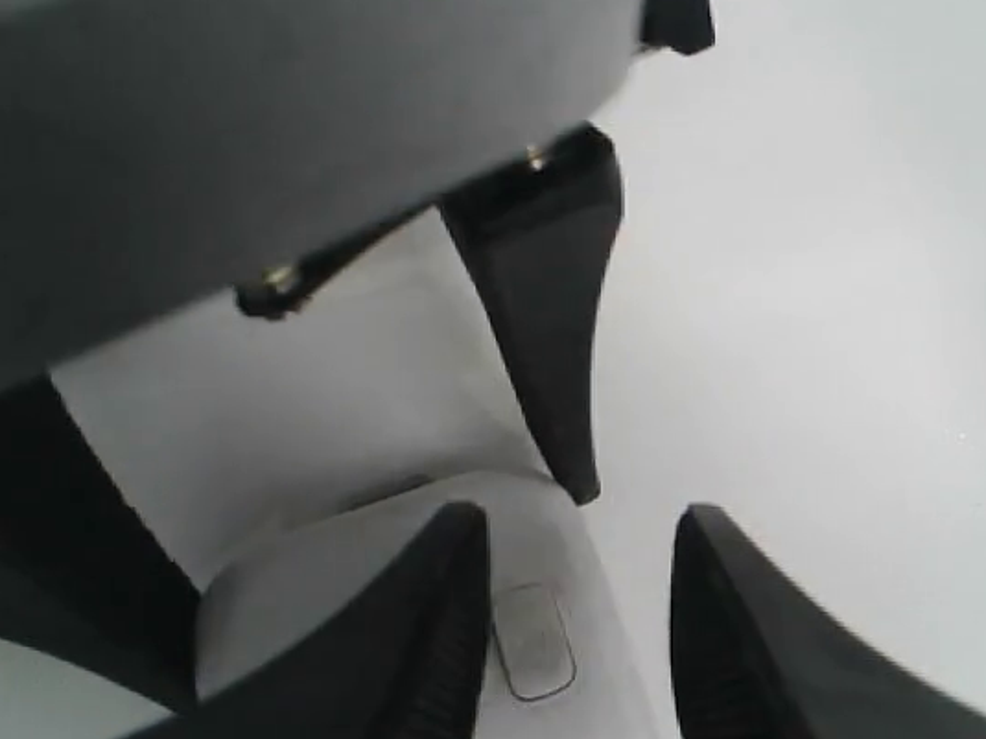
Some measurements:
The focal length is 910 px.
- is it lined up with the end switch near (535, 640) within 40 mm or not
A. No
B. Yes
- B
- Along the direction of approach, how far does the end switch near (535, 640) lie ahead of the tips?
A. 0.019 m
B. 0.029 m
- B
